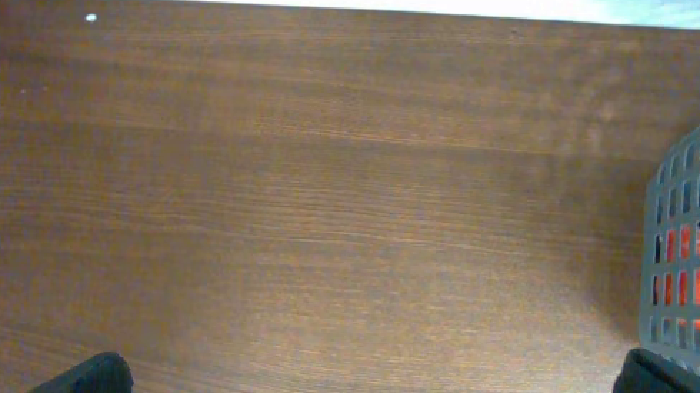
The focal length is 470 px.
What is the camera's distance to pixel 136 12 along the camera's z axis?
534mm

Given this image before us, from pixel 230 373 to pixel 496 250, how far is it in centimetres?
27.5

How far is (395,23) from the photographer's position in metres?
0.50

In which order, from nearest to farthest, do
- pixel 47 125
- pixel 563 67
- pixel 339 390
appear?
1. pixel 339 390
2. pixel 563 67
3. pixel 47 125

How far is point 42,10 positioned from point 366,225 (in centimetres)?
43.2

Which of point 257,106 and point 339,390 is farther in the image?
point 257,106

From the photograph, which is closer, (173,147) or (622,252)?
(622,252)

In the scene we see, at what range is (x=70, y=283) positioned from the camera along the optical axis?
1.549 ft

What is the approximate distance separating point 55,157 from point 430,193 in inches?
15.24

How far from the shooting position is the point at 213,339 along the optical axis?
1.460ft

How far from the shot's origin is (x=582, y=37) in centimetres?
47.5

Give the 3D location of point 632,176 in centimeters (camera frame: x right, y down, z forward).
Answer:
(28.0, -2.0, 43.7)

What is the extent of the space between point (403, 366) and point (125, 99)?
15.56 inches

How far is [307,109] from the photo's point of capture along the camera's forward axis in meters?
0.49

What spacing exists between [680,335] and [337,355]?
291 mm

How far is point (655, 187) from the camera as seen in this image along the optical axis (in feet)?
1.37

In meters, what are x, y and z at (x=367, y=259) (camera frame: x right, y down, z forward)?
(0.018, 0.061, 0.447)

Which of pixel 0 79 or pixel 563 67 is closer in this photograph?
pixel 563 67

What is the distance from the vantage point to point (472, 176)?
0.45m

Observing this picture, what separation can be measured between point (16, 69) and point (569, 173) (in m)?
0.59

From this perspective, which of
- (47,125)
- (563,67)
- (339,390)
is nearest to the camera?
(339,390)

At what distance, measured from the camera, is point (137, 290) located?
0.46m

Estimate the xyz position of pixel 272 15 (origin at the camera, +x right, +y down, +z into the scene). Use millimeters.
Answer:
(-83, -196, 517)
